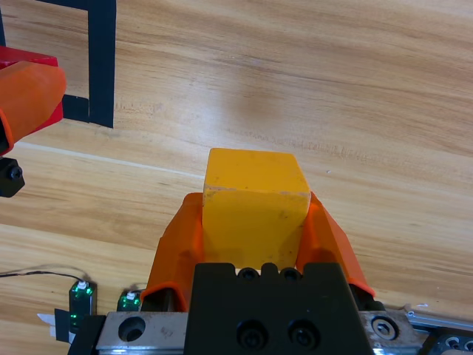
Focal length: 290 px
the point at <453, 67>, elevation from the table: 0.000 m
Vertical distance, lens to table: 0.234 m
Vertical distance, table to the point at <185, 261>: 0.157 m
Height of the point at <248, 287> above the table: 0.178 m
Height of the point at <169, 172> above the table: 0.000 m
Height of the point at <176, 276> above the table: 0.164 m
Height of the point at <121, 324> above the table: 0.182 m
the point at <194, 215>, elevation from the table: 0.129 m
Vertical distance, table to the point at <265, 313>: 0.185 m
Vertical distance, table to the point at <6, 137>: 0.115 m
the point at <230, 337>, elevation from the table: 0.191 m
